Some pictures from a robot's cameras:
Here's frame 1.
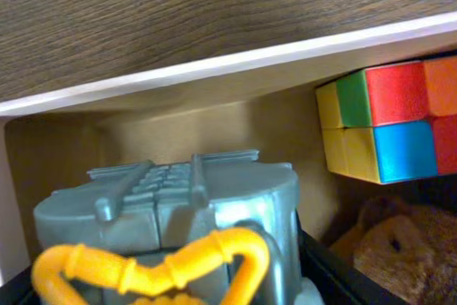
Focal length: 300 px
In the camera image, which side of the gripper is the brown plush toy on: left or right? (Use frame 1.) Right.
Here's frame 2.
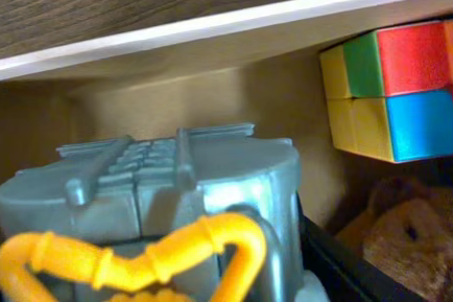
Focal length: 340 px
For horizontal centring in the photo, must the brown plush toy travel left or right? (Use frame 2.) Left.
